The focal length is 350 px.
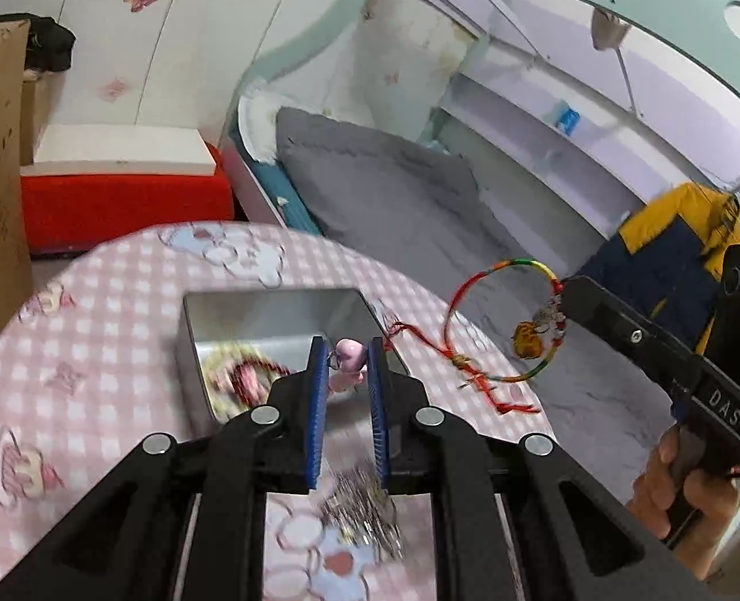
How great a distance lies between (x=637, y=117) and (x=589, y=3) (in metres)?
0.895

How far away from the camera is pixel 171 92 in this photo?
3.234 ft

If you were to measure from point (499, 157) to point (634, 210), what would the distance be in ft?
2.531

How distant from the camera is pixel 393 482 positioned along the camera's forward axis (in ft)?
0.230

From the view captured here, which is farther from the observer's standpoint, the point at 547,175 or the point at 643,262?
the point at 547,175

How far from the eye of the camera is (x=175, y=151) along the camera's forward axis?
97.5 cm

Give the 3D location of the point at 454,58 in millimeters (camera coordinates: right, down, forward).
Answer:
(486, -1286, 1566)

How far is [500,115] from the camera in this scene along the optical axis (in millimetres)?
1570

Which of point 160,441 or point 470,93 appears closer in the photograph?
point 160,441

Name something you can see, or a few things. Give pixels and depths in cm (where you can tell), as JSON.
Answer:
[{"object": "silver chain", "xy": [366, 509]}, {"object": "metal tin", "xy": [254, 308], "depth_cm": 24.9}, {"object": "colourful corded bracelet", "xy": [504, 325]}]

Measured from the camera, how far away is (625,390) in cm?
95.1

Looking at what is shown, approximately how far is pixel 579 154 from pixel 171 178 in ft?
5.419

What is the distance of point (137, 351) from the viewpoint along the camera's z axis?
0.724ft

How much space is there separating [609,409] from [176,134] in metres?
1.716

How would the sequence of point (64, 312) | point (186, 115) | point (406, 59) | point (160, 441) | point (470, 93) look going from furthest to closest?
point (470, 93)
point (406, 59)
point (186, 115)
point (64, 312)
point (160, 441)

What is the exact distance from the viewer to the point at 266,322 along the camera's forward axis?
0.884 ft

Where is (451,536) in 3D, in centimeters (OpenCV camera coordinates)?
(1.4, 4.1, 5.0)

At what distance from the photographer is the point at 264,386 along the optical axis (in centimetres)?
24.8
